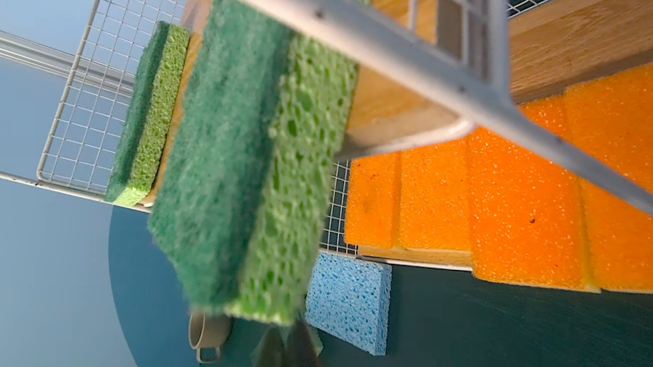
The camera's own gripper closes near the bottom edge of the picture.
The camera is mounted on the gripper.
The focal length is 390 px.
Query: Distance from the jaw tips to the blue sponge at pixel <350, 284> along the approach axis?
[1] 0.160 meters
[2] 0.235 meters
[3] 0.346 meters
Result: 2
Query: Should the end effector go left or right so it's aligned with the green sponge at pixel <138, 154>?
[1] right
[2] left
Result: 2
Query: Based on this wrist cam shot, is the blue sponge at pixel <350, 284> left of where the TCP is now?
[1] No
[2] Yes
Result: 1
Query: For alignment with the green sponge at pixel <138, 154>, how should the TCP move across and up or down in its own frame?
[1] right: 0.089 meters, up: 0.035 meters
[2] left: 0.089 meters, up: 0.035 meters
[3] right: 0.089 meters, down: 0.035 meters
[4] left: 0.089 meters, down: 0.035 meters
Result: 4
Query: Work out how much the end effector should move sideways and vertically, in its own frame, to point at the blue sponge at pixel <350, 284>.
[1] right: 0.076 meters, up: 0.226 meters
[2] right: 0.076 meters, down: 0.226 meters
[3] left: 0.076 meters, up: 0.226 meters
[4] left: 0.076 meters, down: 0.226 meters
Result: 2
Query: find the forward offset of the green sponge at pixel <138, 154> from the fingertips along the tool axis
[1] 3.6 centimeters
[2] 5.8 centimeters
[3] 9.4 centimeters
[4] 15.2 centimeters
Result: 4
